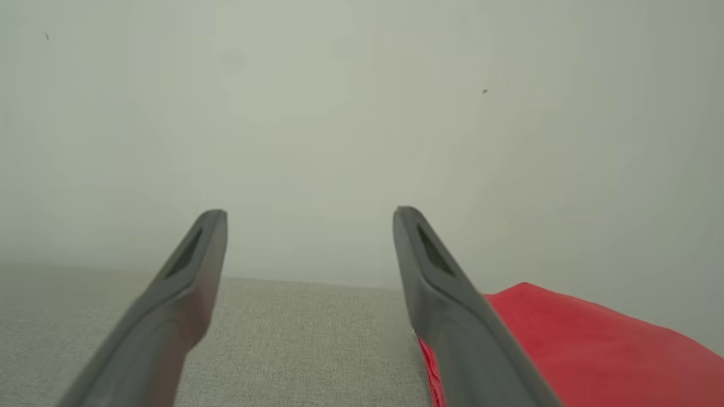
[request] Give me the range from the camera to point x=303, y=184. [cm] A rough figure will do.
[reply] 58 cm
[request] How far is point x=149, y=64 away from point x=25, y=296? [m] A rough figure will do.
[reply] 0.32 m
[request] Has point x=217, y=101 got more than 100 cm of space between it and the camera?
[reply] no
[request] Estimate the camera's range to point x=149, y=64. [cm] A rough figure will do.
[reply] 52 cm
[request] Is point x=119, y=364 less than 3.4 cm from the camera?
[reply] no
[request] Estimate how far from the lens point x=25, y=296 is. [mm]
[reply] 362 mm
